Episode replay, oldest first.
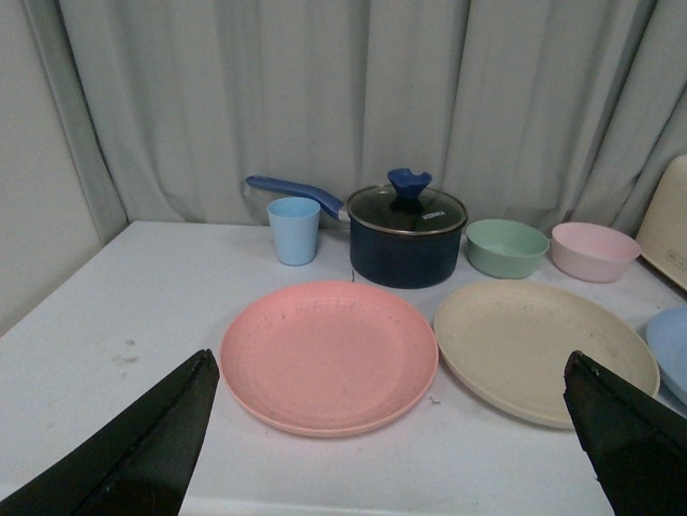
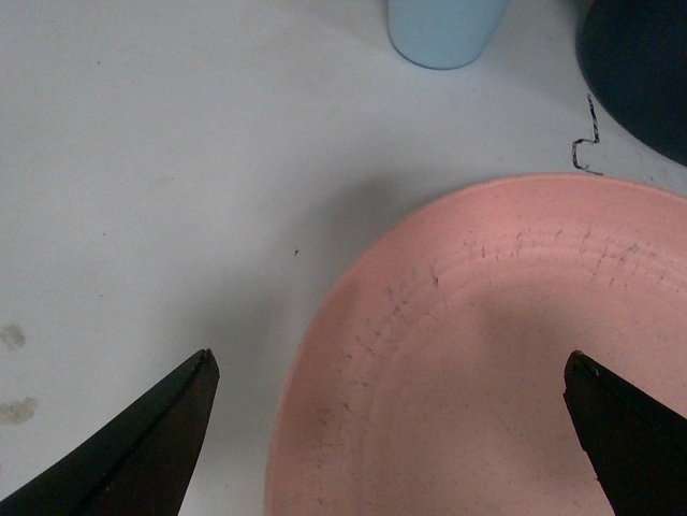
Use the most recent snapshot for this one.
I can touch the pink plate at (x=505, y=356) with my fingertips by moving 0.055 m right, 0.047 m down and 0.051 m forward.
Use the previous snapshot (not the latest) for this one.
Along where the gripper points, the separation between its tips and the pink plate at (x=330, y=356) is 0.280 m.
